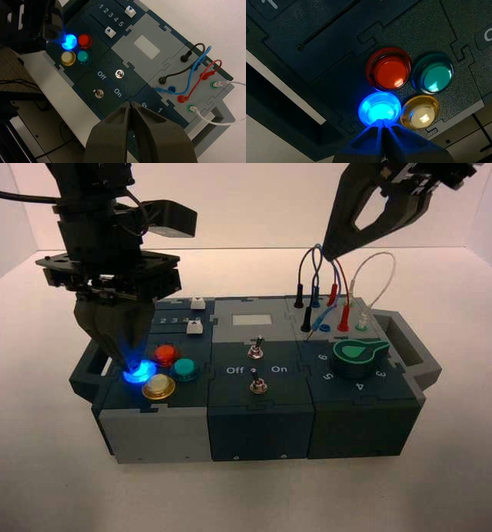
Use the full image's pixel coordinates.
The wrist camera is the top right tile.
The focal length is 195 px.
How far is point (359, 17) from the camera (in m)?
0.114
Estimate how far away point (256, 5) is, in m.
0.102
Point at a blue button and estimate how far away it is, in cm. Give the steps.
Location: (379, 108)
Edges: (358, 111), (400, 104)
Size in pixels = √((400 − 358)² + (111 − 104)²) = 43 px
Real size ≈ 3.2 cm
Distance = focal length × real size / size in pixels = 195 × 3.2 / 43 = 14.5 cm
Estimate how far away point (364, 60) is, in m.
0.128
